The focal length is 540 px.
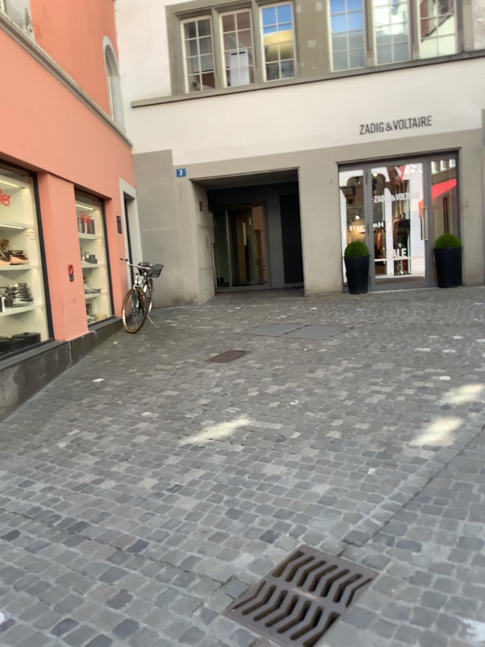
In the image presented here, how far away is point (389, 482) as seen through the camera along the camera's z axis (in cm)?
283

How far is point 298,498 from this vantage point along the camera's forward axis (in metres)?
2.79

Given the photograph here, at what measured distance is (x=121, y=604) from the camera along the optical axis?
2086 millimetres

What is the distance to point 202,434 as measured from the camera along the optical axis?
3.79m

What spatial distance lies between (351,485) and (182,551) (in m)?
0.97

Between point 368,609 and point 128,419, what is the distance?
269 cm

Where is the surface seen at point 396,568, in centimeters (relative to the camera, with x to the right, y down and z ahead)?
(61, 99, 215)

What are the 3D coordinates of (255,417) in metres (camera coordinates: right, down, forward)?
(0.09, 0.72, 4.02)

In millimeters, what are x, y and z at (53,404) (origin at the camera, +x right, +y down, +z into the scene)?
(-1700, 739, 4785)

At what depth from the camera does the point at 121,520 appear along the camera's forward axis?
273cm

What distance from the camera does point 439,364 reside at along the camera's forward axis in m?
4.86

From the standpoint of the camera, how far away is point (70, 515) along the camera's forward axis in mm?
2832

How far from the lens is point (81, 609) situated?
2.08m

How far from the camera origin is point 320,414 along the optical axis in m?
3.93

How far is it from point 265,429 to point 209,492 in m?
0.90

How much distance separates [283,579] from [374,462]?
1.10 metres

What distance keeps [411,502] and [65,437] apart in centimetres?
255
